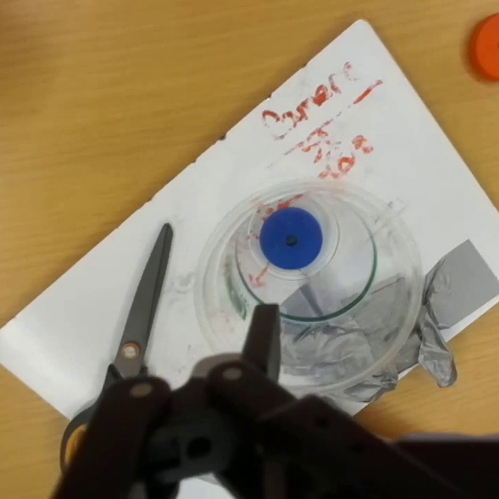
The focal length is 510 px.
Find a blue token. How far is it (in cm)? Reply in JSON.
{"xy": [290, 238], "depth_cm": 30.5}
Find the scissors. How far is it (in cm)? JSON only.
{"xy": [133, 345], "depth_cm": 31.2}
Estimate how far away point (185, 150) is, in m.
0.300
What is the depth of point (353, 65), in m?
0.292
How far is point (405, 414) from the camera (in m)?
0.368
